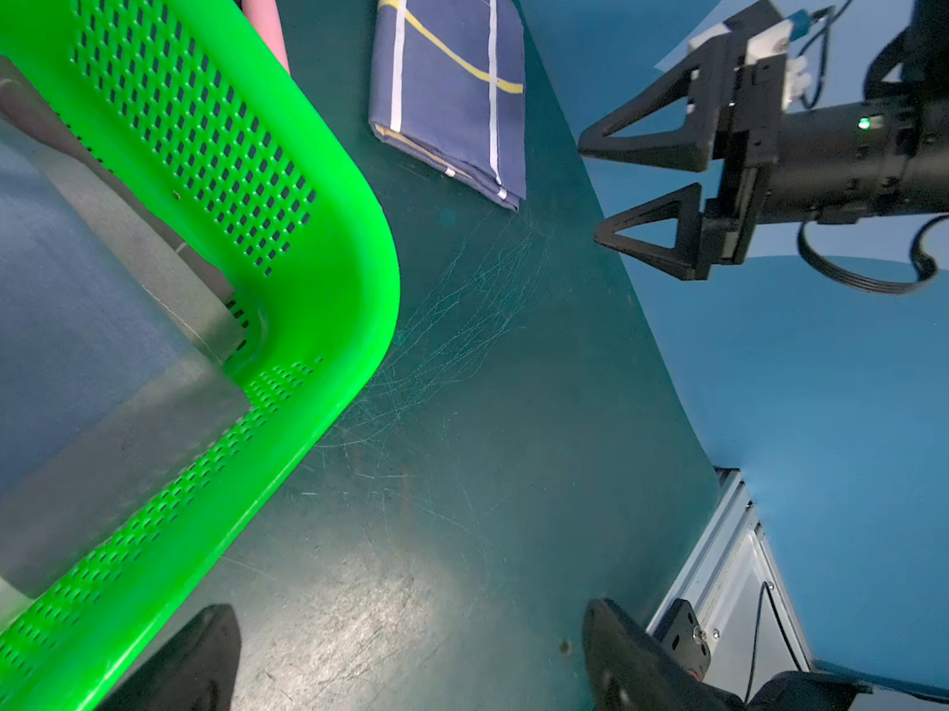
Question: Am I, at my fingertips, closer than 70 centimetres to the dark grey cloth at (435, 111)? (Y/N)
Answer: Y.

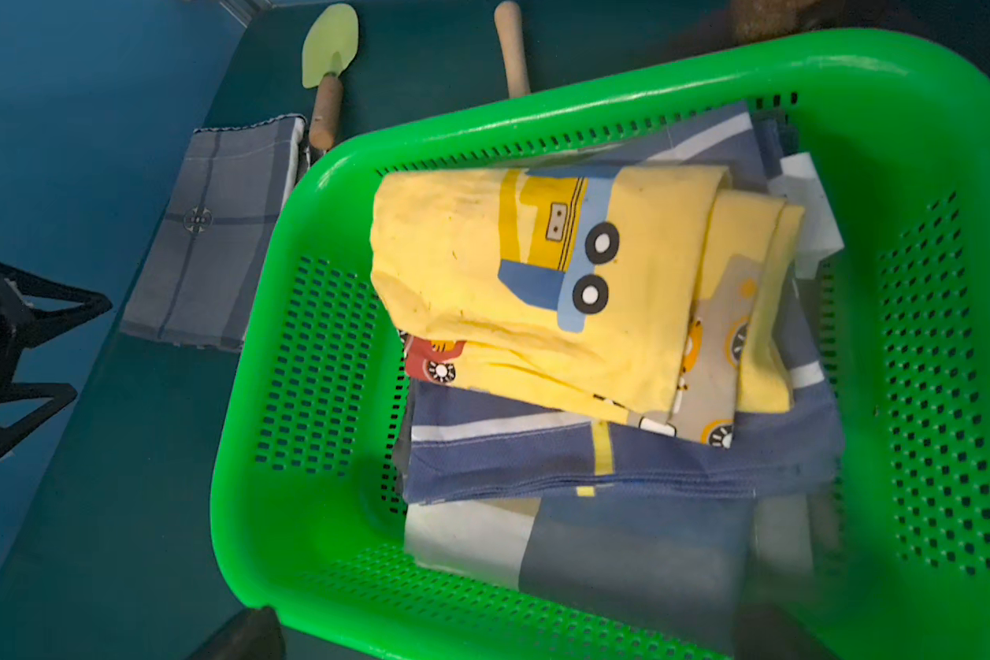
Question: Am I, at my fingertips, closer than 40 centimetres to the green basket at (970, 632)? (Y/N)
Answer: Y.

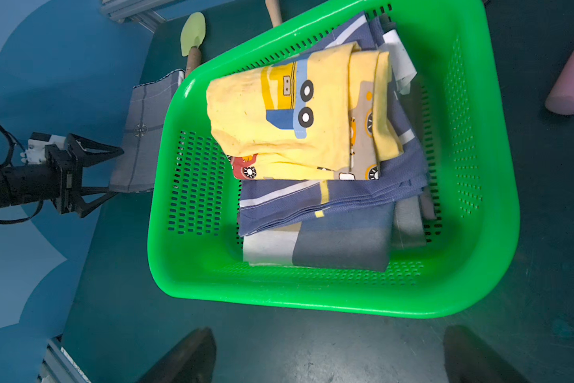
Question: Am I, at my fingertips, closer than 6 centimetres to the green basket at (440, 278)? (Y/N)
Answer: N.

